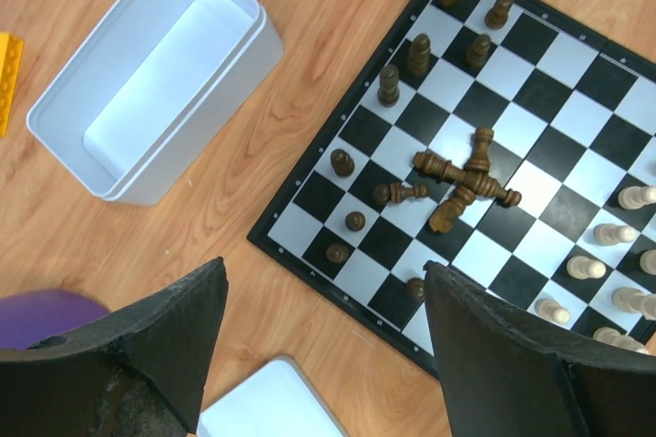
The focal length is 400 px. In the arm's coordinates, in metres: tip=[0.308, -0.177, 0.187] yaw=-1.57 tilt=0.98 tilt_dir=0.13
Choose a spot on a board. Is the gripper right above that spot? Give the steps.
Board: pixel (580, 105)
Spot straight below the gripper: (362, 261)
Offset right in the picture ≈ 0.161 m
Offset up in the picture ≈ 0.117 m
Picture right, in the arm's axes = (cos(yaw), sin(yaw)) = (cos(-1.57), sin(-1.57)) = (0.001, -1.000)
Picture up, in the arm's axes = (-sin(yaw), cos(yaw)) = (1.000, 0.001)
Move = offset right × picture right + offset up × picture up = 0.161 × (0.001, -1.000) + 0.117 × (1.000, 0.001) = (0.117, -0.161) m
Goal = tip + move = (0.308, -0.177) + (0.117, -0.161) = (0.425, -0.338) m
Length of the move = √(0.117² + (-0.161)²) = 0.199 m
Lined up (within 0.02 m)? 0.199 ≥ 0.02, so no
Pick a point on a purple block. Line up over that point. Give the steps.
Purple block: pixel (8, 323)
Spot straight below the gripper: (362, 261)
Offset right in the picture ≈ -0.251 m
Offset up in the picture ≈ -0.048 m
Picture right, in the arm's axes = (cos(yaw), sin(yaw)) = (cos(-1.57), sin(-1.57)) = (0.001, -1.000)
Picture up, in the arm's axes = (-sin(yaw), cos(yaw)) = (1.000, 0.001)
Move = offset right × picture right + offset up × picture up = -0.251 × (0.001, -1.000) + (-0.048) × (1.000, 0.001) = (-0.048, 0.251) m
Goal = tip + move = (0.308, -0.177) + (-0.048, 0.251) = (0.260, 0.074) m
Length of the move = √((-0.048)² + 0.251²) = 0.256 m
Lined up to begin with (within 0.02 m)? 0.256 ≥ 0.02, so no
